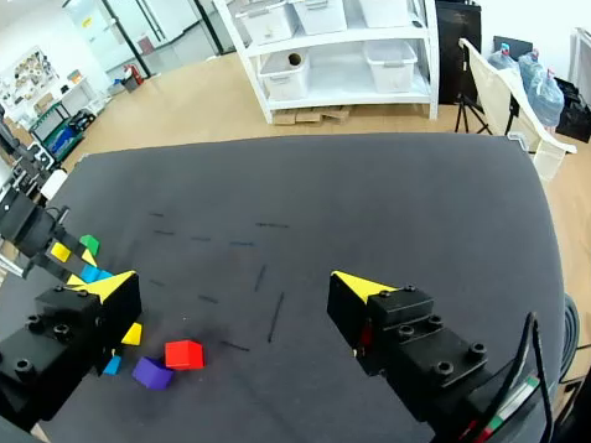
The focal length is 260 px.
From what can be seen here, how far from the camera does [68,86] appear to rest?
112.94 inches

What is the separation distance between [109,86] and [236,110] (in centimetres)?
395.0

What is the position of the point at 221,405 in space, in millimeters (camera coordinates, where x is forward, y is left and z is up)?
(224, 66, -203)

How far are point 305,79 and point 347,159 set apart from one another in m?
1.34

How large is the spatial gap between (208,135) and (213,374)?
76.47 inches

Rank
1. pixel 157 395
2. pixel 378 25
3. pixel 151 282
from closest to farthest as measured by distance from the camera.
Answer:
pixel 157 395, pixel 151 282, pixel 378 25

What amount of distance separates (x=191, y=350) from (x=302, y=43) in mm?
1460

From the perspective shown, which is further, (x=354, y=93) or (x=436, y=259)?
(x=354, y=93)

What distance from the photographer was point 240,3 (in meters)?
1.40

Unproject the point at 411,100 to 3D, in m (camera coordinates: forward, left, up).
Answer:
(1.346, -0.735, 0.679)

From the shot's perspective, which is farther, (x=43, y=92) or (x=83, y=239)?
(x=43, y=92)

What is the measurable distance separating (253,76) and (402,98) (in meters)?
0.94

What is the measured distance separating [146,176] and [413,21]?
4.937ft

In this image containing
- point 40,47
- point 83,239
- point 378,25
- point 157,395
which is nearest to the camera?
point 157,395

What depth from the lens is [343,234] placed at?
31.7 centimetres

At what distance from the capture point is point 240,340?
0.27m

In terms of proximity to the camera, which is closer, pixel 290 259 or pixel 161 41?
pixel 290 259

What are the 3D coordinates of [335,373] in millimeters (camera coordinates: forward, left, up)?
(230, -46, -152)

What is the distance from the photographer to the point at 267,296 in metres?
0.29

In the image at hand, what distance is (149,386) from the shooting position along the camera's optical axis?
21.6cm

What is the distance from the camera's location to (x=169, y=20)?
2.69 metres

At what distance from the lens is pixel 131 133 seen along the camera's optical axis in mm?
2357

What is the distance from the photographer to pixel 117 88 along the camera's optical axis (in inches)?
142.52
